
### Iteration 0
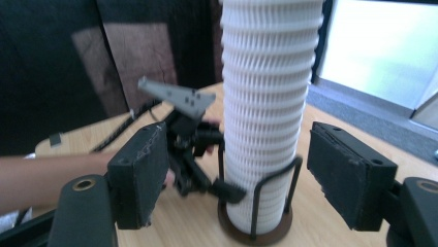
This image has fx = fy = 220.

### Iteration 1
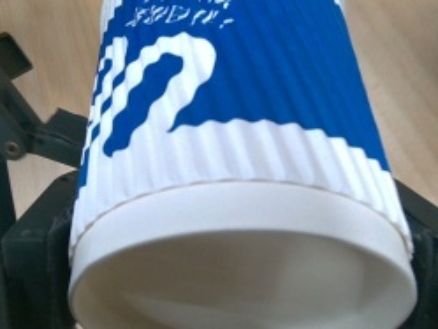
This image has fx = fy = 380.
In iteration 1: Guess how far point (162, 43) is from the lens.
0.2 feet.

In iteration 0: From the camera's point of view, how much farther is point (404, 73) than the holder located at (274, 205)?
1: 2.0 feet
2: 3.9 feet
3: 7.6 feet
2


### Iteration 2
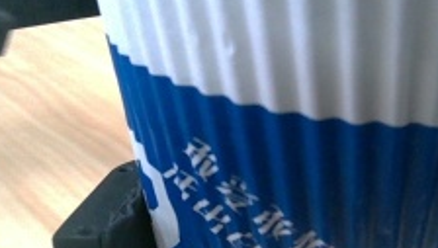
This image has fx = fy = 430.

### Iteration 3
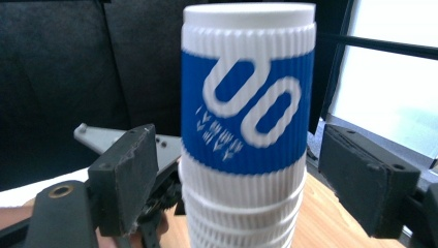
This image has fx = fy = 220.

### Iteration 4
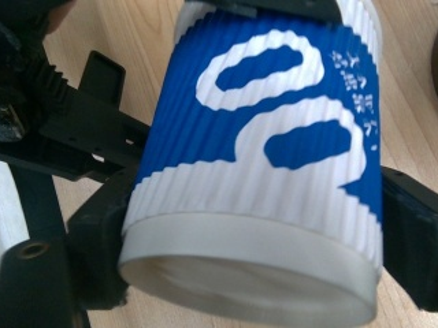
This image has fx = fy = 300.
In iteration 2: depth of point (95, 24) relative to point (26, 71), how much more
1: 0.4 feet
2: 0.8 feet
1

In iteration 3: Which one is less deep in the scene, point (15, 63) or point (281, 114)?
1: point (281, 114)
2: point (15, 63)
1

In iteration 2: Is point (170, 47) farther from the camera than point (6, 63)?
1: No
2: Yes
1

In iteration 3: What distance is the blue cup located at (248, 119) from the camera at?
0.3 feet.

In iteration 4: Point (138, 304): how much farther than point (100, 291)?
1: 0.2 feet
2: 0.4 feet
2

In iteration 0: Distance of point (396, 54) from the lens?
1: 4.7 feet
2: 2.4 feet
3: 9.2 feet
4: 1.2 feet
1

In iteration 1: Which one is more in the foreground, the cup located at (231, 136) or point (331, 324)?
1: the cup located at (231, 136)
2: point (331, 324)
1

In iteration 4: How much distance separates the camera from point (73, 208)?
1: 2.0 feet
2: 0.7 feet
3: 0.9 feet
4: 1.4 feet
2

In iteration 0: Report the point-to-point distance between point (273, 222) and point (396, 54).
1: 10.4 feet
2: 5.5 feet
2

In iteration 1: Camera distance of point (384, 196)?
0.2 feet.

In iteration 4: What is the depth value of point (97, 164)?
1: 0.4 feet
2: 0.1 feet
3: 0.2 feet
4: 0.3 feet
1

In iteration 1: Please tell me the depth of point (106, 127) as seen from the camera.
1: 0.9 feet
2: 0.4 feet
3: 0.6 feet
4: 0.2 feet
4

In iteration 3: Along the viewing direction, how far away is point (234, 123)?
0.3 feet.

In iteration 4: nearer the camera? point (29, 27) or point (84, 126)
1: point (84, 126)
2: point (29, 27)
2

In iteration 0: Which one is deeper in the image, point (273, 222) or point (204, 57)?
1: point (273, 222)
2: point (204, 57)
2

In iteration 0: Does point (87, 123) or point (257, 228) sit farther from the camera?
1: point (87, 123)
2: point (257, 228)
1

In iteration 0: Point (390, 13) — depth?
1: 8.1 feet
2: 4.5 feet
2

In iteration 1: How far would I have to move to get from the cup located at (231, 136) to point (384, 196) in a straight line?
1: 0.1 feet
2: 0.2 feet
1

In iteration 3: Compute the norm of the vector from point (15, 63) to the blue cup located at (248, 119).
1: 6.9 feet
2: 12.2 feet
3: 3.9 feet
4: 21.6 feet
3

